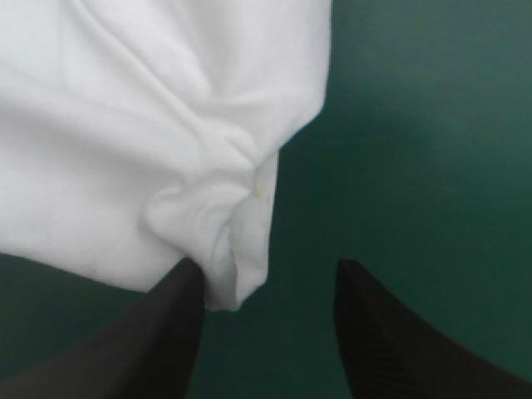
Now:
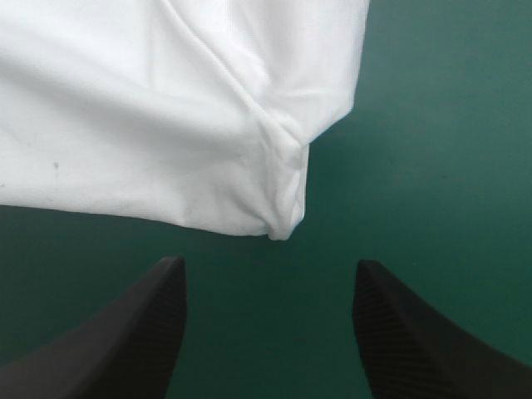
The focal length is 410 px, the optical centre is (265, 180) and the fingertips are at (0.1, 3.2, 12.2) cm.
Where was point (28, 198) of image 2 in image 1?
out of view
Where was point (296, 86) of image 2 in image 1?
[241, 88]
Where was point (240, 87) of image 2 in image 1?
[168, 92]
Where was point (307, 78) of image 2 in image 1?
[254, 77]
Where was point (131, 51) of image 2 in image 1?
[46, 54]
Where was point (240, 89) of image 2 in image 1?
[168, 95]
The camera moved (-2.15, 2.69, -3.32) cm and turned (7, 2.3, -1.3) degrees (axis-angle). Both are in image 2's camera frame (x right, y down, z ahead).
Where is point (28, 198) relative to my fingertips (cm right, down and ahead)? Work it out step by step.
Match in image 1: out of view, so can't triangulate
Estimated depth ≈ 20.0 cm
Right of the camera ≈ -11.4 cm
Down from the camera ≈ 0.9 cm
From the fingertips = (right, down, depth) - fingertips = (-11.4, 0.9, 20.0) - (0.1, 3.2, 12.2) = (-11.5, -2.3, 7.8) cm
Between the fingers? no
